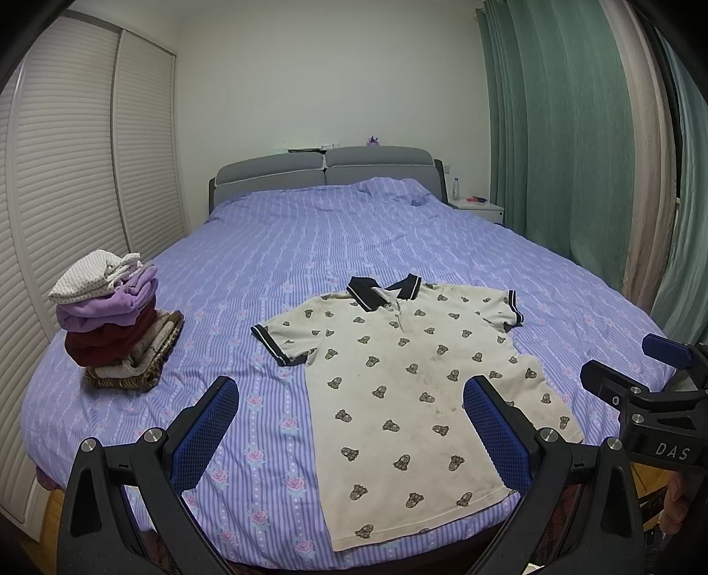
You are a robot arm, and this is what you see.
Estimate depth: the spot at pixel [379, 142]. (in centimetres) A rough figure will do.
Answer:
203
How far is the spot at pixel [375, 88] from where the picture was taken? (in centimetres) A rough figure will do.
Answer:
179
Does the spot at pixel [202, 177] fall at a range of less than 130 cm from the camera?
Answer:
No.
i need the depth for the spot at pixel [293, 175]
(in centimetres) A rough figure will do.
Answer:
187
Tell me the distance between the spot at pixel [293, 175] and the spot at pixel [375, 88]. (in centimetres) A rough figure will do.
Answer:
107
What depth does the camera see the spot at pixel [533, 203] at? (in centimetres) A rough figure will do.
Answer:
161
